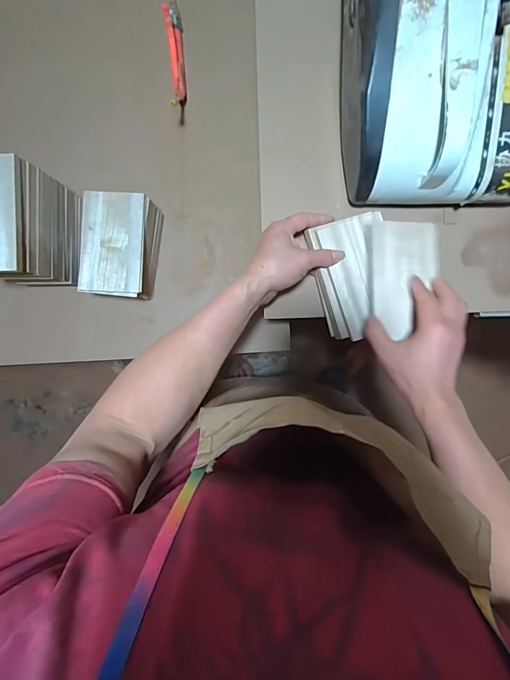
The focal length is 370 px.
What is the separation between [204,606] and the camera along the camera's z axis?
0.544 ft

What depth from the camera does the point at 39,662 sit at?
0.141 metres

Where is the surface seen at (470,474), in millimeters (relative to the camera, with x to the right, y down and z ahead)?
(235, 147, 402)

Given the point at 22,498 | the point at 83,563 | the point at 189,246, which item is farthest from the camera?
the point at 189,246

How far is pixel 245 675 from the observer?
14.0 centimetres

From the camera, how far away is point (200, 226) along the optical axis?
2.281 feet

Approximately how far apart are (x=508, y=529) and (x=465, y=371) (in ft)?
4.514

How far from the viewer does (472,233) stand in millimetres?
536

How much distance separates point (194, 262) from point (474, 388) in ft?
4.682

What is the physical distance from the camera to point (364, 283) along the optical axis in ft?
1.660

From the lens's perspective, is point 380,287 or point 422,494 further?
point 380,287

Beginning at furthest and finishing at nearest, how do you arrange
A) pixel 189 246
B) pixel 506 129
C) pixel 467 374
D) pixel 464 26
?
pixel 467 374 → pixel 189 246 → pixel 506 129 → pixel 464 26

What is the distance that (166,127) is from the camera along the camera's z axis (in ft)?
2.491

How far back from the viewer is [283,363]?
1.388 metres

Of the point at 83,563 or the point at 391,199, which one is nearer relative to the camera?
the point at 83,563

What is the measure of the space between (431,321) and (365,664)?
36.1cm

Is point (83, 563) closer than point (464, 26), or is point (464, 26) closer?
point (83, 563)

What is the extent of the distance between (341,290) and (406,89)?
0.784 feet

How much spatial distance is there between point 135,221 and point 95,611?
0.545 metres

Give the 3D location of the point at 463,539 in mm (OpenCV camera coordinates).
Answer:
(148, 142, 262)

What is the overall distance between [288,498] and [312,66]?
1.945 feet

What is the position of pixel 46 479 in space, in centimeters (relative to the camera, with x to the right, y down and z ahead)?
(-14.7, 9.9, 25.9)

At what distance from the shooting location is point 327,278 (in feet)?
1.663
